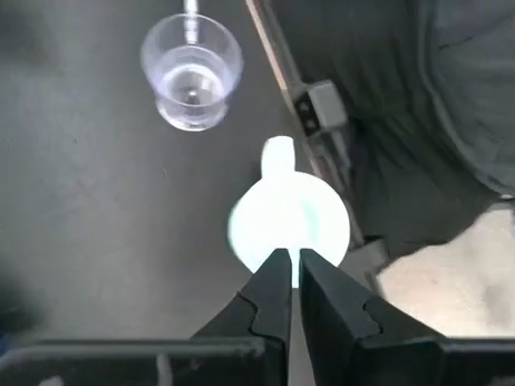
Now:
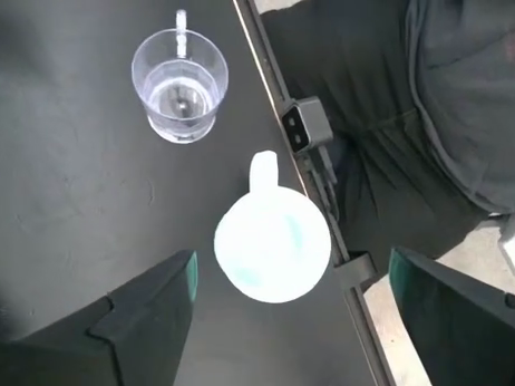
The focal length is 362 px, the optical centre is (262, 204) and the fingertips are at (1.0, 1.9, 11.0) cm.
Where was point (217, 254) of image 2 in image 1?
[231, 240]
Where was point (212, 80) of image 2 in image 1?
[223, 66]
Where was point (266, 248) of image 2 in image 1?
[284, 232]
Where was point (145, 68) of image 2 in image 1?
[156, 55]
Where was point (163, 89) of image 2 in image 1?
[174, 76]
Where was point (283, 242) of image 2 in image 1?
[301, 226]
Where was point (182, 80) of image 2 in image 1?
[192, 67]
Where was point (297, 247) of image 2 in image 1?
[314, 230]
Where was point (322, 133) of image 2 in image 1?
[336, 117]
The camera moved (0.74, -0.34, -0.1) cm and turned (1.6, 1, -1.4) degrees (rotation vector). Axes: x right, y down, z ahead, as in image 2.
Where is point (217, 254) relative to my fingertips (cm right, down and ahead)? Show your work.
In image 1: (231, 240)
Lens distortion: small
Without the rotation = (231, 240) rotated by (-1.6, -1, 1.4) degrees = (224, 249)
Shift in x = 224 − 217 = 7 px, too small to triangulate
Depth ≈ 30.8 cm
Right of the camera = (x − centre x) × depth ÷ focal length = (217 − 262) × 30.8 ÷ 362 = -3.8 cm
Down from the camera = (y − centre y) × depth ÷ focal length = (254 − 204) × 30.8 ÷ 362 = 4.3 cm
Offset = (right, down, depth) − fingertips = (-3.8, 4.3, 30.8) − (1.0, 1.9, 11.0) = (-4.8, 2.4, 19.8) cm
Between the fingers? no
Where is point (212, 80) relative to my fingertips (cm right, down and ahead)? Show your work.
In image 1: (223, 66)
Lens distortion: small
Without the rotation = (223, 66) rotated by (-1.6, -1, 1.4) degrees = (220, 76)
Shift in x = 220 − 212 = 8 px, too small to triangulate
Depth ≈ 32.1 cm
Right of the camera = (x − centre x) × depth ÷ focal length = (212 − 262) × 32.1 ÷ 362 = -4.4 cm
Down from the camera = (y − centre y) × depth ÷ focal length = (80 − 204) × 32.1 ÷ 362 = -11.0 cm
Offset = (right, down, depth) − fingertips = (-4.4, -11.0, 32.1) − (1.0, 1.9, 11.0) = (-5.4, -12.9, 21.1) cm
Between the fingers? no
